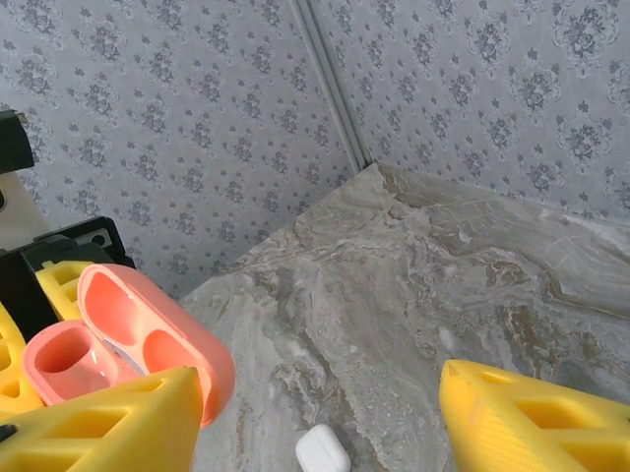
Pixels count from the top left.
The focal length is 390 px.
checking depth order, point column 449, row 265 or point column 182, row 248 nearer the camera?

Point column 449, row 265.

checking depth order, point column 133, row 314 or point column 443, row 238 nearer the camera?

Point column 133, row 314.

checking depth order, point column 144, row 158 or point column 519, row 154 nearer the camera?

Point column 519, row 154.

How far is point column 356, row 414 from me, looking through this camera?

415 mm.

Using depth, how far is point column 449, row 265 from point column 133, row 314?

484 mm.

